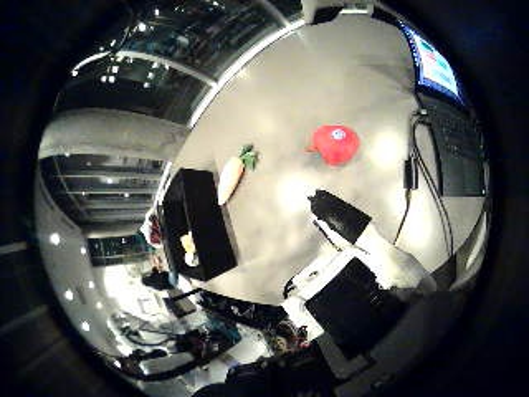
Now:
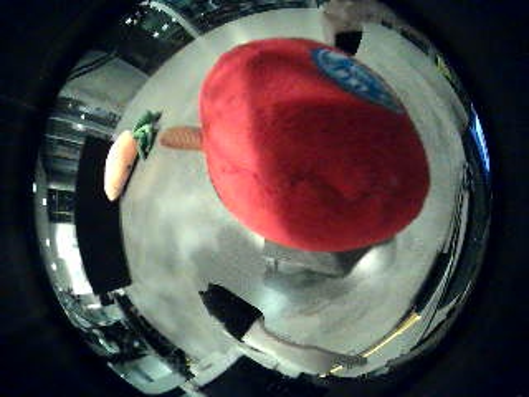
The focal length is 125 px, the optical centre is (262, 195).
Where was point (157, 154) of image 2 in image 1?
[264, 164]
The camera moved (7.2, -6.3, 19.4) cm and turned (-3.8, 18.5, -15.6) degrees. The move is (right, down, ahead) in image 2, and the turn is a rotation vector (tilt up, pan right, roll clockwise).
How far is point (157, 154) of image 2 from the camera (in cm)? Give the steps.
In image 1: (264, 164)
Lens distortion: too large to triangulate
Estimated depth ≈ 13.8 cm
